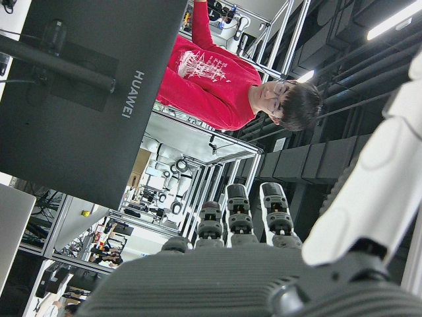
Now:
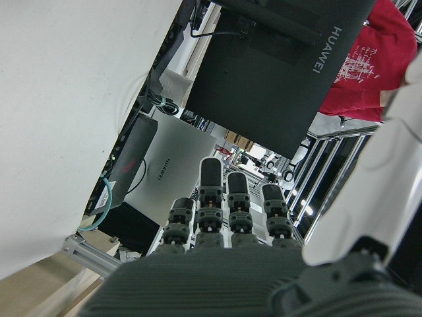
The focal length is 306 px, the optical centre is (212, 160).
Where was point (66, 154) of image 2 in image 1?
out of view
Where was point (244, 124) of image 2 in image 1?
[59, 178]
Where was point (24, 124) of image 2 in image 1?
out of view
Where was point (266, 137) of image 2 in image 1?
[85, 189]
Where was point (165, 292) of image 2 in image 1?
on the gripper
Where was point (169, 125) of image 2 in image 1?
out of view
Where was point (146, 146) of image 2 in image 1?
out of view
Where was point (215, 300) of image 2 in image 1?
on the gripper
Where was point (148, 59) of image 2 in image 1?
out of view
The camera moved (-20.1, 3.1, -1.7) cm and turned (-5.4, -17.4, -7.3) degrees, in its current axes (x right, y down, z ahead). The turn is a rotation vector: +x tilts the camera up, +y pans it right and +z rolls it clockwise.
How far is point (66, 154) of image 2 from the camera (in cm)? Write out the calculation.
Match in image 1: out of view, so can't triangulate
Depth: about 43.9 cm
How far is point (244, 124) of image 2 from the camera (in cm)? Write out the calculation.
Match in image 1: (59, 178)
Lens distortion: small
With the camera's turn undone = (59, 178) rotated by (5.4, 17.4, 7.3) degrees = (163, 136)
Disparity in x = 163 - 244 = -81 px
Pixels from centre = 163 - 212 = -49 px
Depth = (focal length * move right - pixels from centre * move ahead) / disparity = (306 * (-20.1) - (-49) * (-1.7)) / (-81) = (-6150.6 - 83.3) / (-81) = -6233.9 / (-81) = 77.0 cm
